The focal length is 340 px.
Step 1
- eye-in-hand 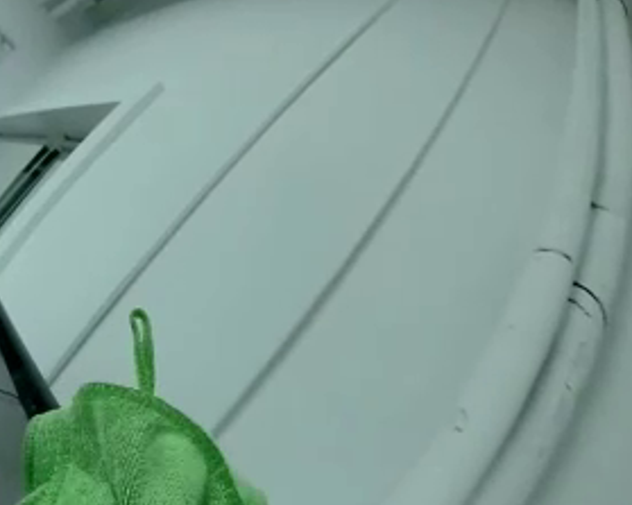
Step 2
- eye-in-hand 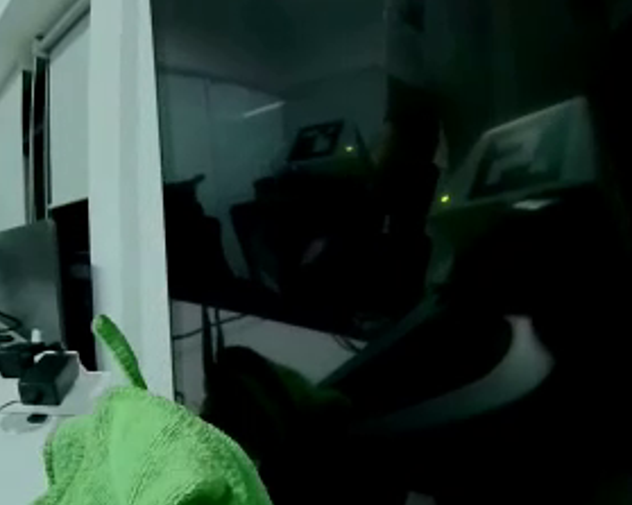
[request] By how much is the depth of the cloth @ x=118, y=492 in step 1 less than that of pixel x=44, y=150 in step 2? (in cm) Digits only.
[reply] 91.5
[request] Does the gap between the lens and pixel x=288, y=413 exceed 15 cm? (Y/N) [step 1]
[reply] Y
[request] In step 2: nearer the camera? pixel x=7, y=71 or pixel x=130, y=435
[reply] pixel x=130, y=435
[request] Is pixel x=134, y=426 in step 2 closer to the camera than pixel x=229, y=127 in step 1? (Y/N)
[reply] Y
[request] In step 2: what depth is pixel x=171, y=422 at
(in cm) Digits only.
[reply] 9.4
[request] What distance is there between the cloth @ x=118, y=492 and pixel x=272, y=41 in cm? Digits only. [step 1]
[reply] 113.2
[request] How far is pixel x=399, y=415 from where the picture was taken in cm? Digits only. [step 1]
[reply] 36.0
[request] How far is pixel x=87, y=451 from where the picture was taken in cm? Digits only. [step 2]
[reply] 8.7
